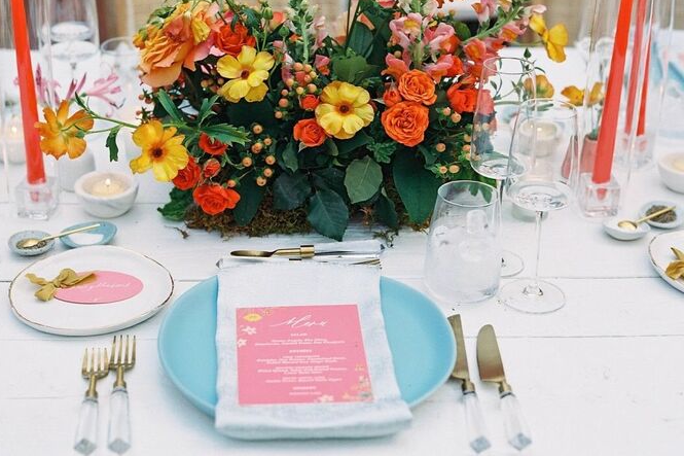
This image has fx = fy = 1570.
Question: Let me check the distance from the light blue dinner plate at (402, 330) to the white cloth napkin at (308, 294).
Answer: 0.10 metres

Question: What is the depth value of the light blue dinner plate at (402, 330)?
Answer: 1.52 metres

Question: how far apart the white and gold rimmed plate at (92, 312) and the coral taper candle at (25, 78)
Answer: 0.30 metres

Question: Give the 3D distance separating the glass candle holder at (22, 66) and the spot at (307, 329).
Answer: 0.45 metres

Question: How far into the scene is the white cloth napkin, counting from the camera?
Answer: 1.56 metres

Question: Next, the distance between the spot at (677, 330) and the spot at (528, 308).
Answer: 0.15 metres

